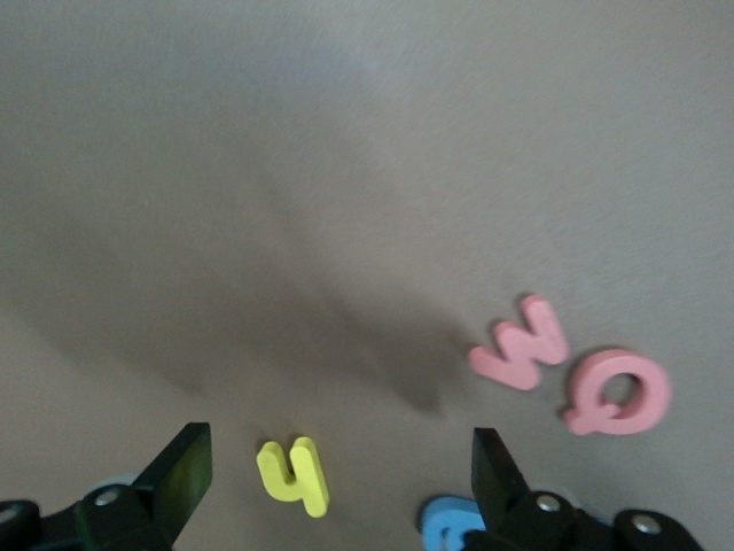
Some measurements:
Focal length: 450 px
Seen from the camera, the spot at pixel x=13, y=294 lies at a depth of 18.2 cm.
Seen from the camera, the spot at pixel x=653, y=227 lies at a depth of 15.7 cm.
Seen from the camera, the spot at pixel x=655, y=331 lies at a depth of 16.5 cm.
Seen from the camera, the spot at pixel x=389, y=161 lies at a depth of 15.9 cm.
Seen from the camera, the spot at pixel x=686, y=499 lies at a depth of 17.8 cm.
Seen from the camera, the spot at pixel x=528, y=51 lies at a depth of 14.8 cm.
